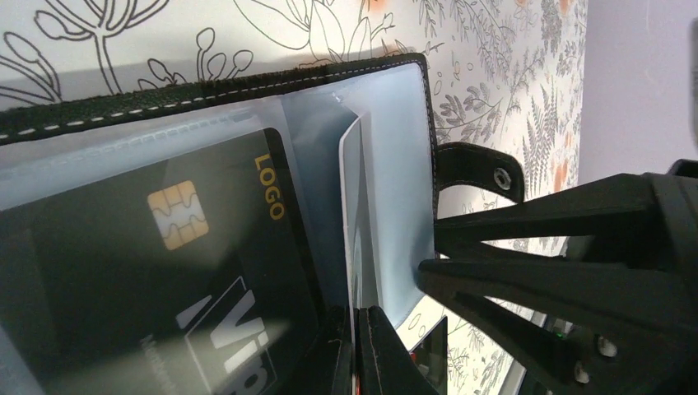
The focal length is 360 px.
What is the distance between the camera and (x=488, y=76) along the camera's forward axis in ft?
0.684

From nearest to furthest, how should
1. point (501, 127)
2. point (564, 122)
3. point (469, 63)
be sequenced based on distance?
point (469, 63), point (501, 127), point (564, 122)

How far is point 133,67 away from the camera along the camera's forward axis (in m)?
0.067

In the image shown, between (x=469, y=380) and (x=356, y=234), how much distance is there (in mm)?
195

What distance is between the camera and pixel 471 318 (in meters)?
0.140

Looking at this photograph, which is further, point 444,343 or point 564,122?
point 564,122

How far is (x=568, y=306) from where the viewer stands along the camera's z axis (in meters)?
0.105

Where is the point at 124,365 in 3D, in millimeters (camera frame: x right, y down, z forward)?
(-39, 30, 62)

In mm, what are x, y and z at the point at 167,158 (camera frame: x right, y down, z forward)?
(-32, -7, 63)

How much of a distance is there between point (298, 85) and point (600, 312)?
104 millimetres

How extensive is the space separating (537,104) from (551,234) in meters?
0.210

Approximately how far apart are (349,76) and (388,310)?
0.085 m

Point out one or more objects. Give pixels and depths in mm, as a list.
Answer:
- plastic pages (396, 181): 129 mm
- thin card (351, 222): 99 mm

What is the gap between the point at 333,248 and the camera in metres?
0.101

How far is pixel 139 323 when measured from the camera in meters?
0.062

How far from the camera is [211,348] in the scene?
74 millimetres

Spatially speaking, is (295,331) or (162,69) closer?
(162,69)

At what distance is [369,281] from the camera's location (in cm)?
11.6
